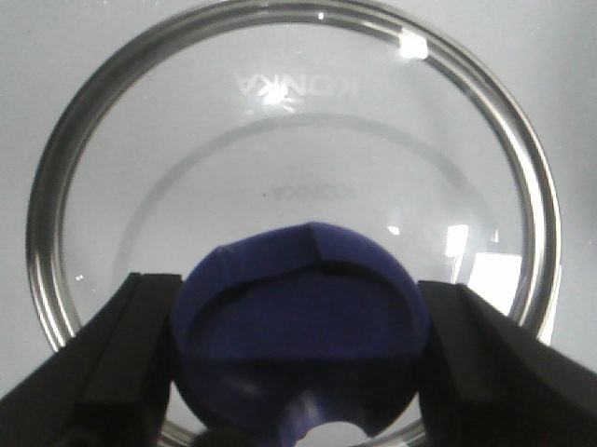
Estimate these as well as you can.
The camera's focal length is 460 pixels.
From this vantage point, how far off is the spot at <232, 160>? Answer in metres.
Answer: 0.192
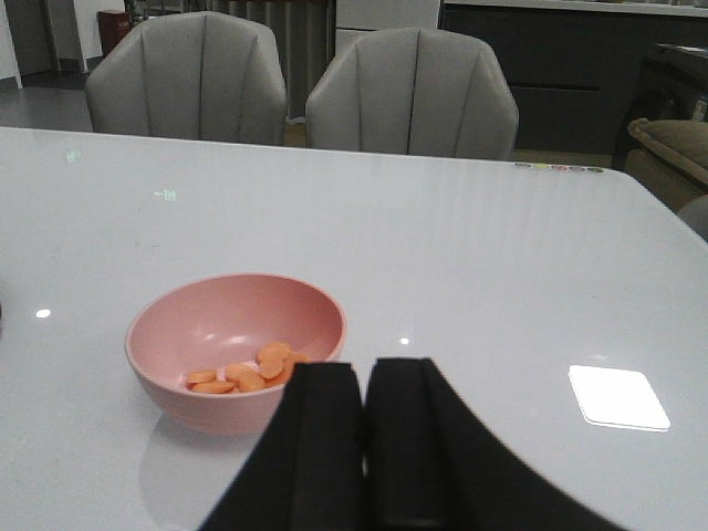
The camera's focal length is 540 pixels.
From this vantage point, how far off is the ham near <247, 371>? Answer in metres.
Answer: 0.376
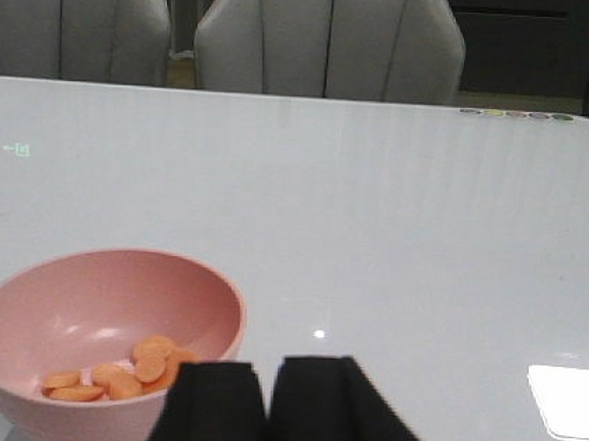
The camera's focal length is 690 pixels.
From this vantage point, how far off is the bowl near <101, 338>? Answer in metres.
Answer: 0.395
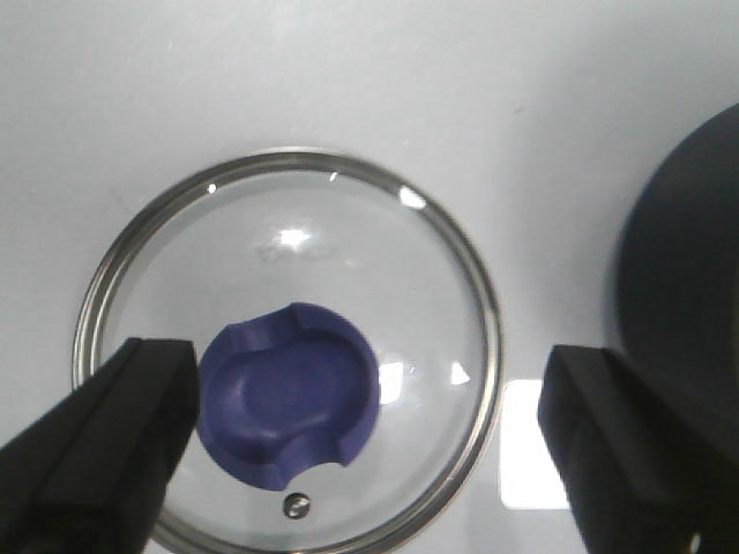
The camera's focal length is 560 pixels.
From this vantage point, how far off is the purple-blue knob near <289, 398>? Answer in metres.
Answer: 0.189
